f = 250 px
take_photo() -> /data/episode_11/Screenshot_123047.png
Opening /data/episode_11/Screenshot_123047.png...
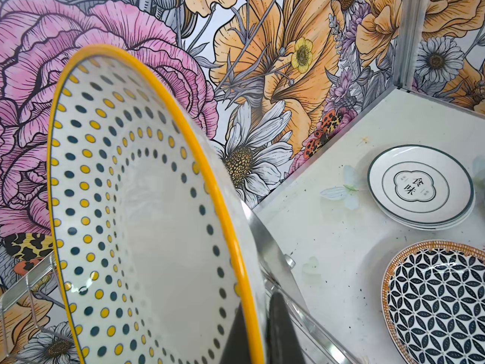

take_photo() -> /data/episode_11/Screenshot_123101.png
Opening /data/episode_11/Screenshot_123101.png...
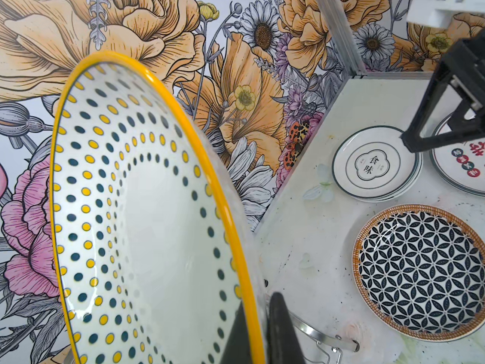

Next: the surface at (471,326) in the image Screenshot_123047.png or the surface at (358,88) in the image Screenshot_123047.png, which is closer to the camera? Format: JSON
{"result": "surface at (471,326) in the image Screenshot_123047.png"}

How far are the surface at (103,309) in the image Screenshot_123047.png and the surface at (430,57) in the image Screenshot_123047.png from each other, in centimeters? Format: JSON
{"result_cm": 83.6}

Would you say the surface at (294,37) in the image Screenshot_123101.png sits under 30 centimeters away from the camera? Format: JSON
{"result": false}

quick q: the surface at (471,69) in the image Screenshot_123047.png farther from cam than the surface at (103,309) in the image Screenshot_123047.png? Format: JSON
{"result": true}

